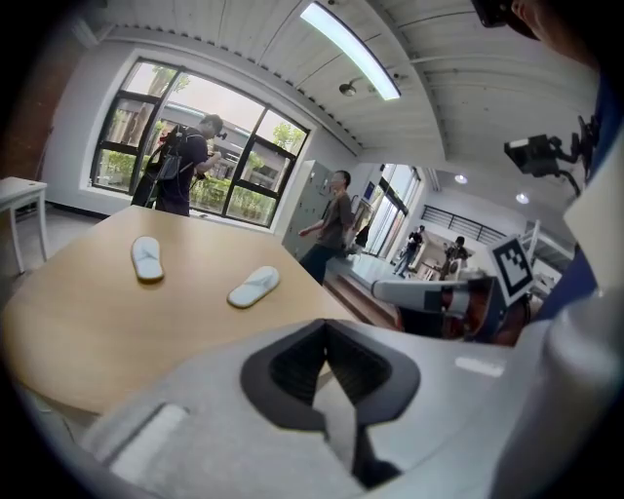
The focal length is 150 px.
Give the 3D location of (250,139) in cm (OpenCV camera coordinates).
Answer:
(-111.9, -179.5, 199.5)

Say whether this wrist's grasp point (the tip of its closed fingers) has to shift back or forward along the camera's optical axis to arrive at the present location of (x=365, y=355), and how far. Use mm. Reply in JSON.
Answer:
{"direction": "back", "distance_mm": 42}

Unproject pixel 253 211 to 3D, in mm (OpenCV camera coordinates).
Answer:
(-1217, -677, 2651)

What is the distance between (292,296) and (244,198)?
2534 millimetres

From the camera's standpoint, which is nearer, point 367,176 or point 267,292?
point 267,292

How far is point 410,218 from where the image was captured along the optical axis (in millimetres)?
5603

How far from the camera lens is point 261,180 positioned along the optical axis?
96.72 inches

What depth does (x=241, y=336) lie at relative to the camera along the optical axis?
0.264 m

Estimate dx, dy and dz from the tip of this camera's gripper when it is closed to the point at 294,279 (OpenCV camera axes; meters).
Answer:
(-0.102, 0.085, 0.502)

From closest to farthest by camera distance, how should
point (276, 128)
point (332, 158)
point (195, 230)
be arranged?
1. point (195, 230)
2. point (276, 128)
3. point (332, 158)

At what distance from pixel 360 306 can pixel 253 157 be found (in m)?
2.932

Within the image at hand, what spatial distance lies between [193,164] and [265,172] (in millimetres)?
1741

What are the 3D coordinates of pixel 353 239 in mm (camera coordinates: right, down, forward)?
(970, -205, 3822)

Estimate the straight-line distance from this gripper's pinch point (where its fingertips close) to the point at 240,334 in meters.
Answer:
0.272

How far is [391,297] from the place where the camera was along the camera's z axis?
14.2 centimetres

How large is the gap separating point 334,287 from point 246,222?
2.012 metres

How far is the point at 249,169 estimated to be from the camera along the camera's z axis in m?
2.239

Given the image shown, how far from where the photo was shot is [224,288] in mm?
374

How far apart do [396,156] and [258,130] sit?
250.2cm

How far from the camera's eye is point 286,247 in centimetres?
246.6

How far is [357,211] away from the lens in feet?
10.863

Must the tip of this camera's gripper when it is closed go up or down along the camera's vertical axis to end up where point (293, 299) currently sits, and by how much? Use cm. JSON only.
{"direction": "down", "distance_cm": 12.6}

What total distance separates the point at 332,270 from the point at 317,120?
9.368ft

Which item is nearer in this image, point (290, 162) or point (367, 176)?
point (290, 162)

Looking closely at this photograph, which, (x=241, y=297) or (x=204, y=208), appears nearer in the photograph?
(x=241, y=297)

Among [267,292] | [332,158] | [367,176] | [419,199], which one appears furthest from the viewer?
[419,199]

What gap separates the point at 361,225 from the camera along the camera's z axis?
3518mm
